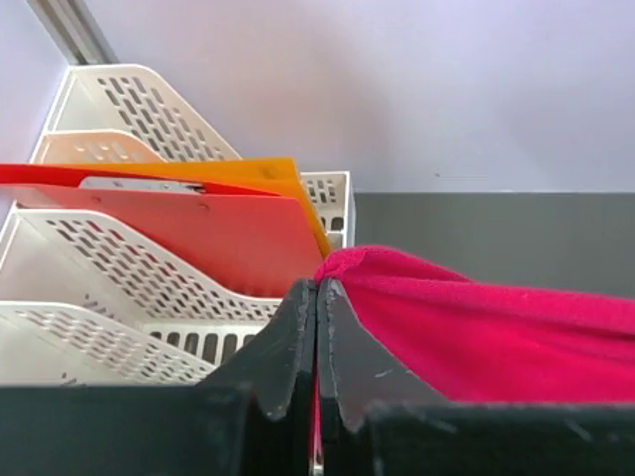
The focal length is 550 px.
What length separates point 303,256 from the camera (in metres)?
0.476

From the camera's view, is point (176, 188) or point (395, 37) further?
point (395, 37)

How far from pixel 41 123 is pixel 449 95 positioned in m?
0.392

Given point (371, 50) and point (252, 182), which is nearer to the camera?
point (252, 182)

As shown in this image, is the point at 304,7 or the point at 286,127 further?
the point at 286,127

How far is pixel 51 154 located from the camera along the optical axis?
19.28 inches

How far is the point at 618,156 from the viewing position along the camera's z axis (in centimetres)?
62.8

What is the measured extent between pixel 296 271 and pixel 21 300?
0.235 meters

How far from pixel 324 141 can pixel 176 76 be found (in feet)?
0.599

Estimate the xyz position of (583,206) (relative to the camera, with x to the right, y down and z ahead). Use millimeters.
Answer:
(331, -39, 685)

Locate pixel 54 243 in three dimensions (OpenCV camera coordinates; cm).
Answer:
(-23.4, 0.5, 48.9)

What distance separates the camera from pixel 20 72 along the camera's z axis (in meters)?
0.459

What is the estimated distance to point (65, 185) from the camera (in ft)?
1.304

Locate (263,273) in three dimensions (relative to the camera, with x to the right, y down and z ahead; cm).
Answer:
(-5.1, 3.4, 52.9)

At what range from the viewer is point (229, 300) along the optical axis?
593mm

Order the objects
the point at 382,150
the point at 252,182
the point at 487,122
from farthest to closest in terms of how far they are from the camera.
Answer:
the point at 382,150, the point at 487,122, the point at 252,182

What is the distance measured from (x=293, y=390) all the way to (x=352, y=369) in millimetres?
13

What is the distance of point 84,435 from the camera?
1.29 inches

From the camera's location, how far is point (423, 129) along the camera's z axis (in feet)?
2.009

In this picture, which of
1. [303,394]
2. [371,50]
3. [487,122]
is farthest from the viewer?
[487,122]

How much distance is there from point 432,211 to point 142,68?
0.390m

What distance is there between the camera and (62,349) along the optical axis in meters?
0.501

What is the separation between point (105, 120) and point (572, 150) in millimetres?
517
